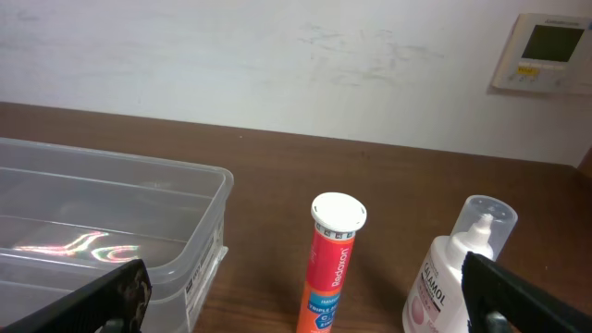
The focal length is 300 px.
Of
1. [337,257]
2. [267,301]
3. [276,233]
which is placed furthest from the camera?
[276,233]

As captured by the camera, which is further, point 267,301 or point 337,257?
point 267,301

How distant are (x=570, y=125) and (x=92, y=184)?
0.799m

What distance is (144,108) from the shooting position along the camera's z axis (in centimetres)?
62.9

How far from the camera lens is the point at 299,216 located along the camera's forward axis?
0.395 meters

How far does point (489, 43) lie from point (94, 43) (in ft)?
2.384

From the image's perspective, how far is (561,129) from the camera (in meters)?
0.582

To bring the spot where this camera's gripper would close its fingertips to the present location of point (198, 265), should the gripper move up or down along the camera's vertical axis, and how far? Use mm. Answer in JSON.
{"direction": "down", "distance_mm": 39}

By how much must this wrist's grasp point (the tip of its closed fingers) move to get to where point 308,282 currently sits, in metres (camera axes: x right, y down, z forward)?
(0.011, 0.048, 0.118)

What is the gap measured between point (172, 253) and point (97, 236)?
0.090 meters

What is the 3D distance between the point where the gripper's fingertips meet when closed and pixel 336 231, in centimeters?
8.3

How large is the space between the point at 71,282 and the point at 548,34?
2.308 ft

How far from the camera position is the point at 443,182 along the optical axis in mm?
511

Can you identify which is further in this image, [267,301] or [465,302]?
[267,301]

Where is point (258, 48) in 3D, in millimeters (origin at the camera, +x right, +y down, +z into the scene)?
(-65, -217, 557)

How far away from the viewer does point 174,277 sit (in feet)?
0.605

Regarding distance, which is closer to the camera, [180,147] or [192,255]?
[192,255]

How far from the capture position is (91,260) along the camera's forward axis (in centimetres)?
30.1

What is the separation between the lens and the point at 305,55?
556mm

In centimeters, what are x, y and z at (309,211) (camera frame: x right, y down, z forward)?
(2.2, 6.2, 40.7)

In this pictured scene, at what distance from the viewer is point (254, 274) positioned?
1.006 ft

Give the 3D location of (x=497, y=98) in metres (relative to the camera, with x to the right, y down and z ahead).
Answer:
(0.386, -0.127, 0.563)

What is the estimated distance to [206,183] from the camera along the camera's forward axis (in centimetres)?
28.8

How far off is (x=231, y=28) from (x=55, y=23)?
0.335 m

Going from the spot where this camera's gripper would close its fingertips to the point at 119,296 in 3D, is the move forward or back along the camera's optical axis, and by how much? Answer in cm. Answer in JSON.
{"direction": "back", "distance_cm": 1.8}

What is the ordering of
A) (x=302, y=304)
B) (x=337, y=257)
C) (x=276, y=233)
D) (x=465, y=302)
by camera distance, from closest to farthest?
(x=465, y=302)
(x=337, y=257)
(x=302, y=304)
(x=276, y=233)

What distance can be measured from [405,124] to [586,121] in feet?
1.111
